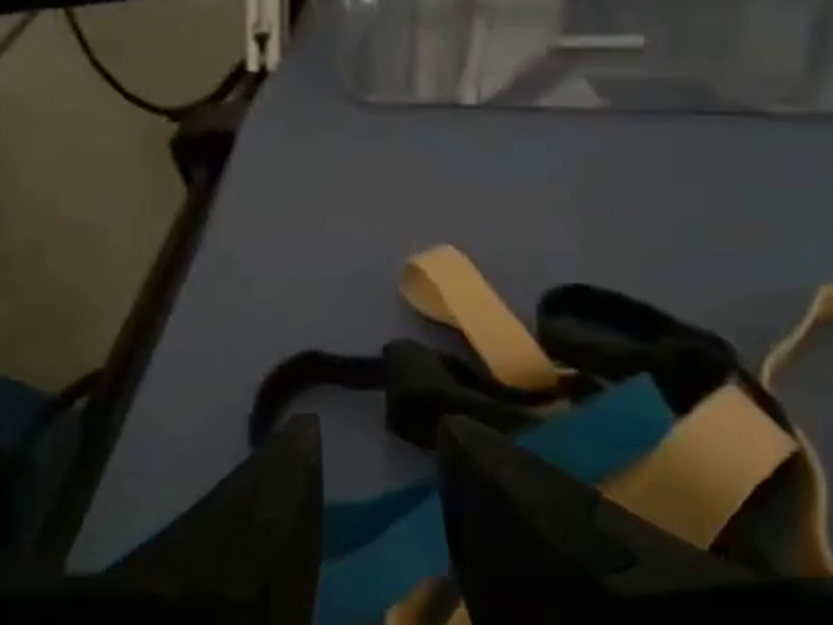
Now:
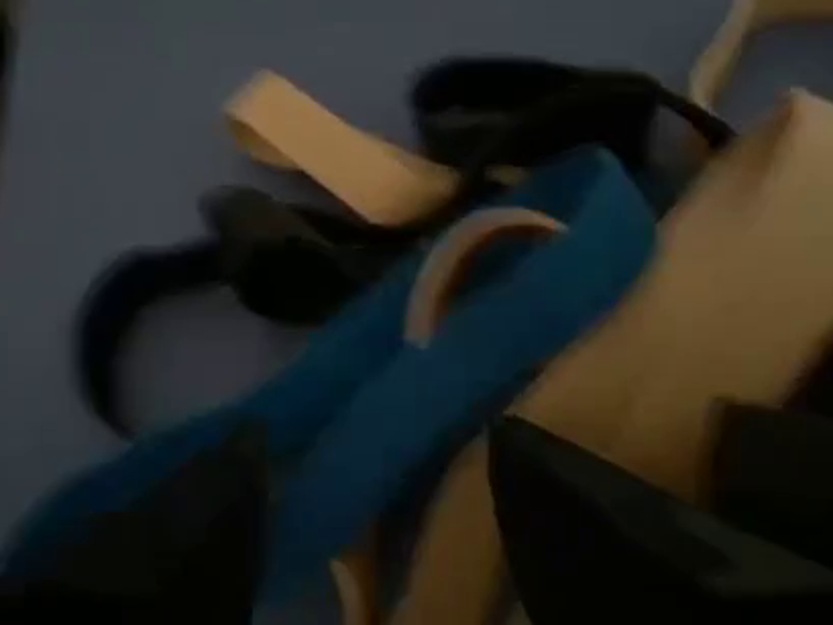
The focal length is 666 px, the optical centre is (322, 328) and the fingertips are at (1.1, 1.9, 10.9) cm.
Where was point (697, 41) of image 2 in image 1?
[777, 330]
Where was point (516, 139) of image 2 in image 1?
[617, 365]
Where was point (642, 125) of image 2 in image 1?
[714, 386]
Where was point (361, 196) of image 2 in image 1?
[497, 357]
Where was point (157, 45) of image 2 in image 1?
[356, 188]
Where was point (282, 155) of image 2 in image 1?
[446, 310]
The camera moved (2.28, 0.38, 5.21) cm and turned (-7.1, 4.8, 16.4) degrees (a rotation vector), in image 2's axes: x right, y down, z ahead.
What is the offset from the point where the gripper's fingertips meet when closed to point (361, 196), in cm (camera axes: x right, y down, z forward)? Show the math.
Match in image 1: (497, 357)
Lens distortion: small
Corrected for the turn = (497, 357) rotated by (7.1, -4.8, -16.4) degrees = (429, 233)
Parallax in x = 429 − 361 = 68 px
Pixels from centre = 429 − 322 = 107 px
Depth = (focal length × move right − pixels from centre × move ahead) / parallax = (666 × 2.28 − 107 × 5.21) / 68 = (1518.48 − 557.47) / 68 = 961.01 / 68 = 14.1 cm
Right of the camera = (x − centre x) × depth / focal length = (361 − 322) × 14.1 / 666 = 0.8 cm
Down from the camera = (y − centre y) × depth / focal length = (196 − 328) × 14.1 / 666 = -2.8 cm
Offset = (right, down, depth) − fingertips = (0.8, -2.8, 14.1) − (1.1, 1.9, 10.9) = (-0.3, -4.7, 3.2) cm
Would closing now pinch that exact spot? no
